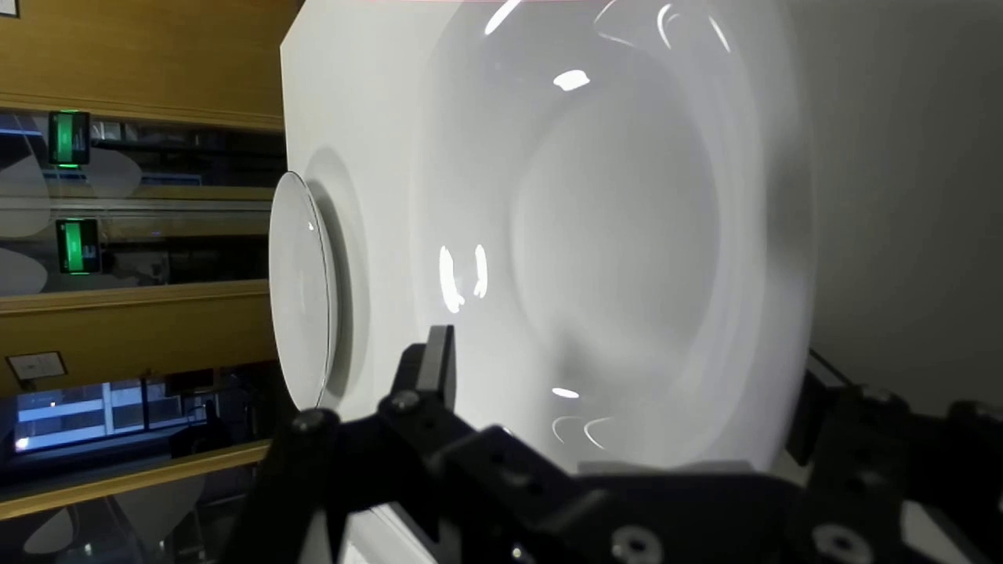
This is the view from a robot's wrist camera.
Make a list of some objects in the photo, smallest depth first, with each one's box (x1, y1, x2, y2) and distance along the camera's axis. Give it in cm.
- white plate: [411, 0, 813, 470]; 21.2 cm
- white plate: [269, 172, 339, 408]; 59.8 cm
- green exit sign: [49, 110, 91, 168]; 237.4 cm
- green exit sign: [56, 219, 101, 274]; 241.0 cm

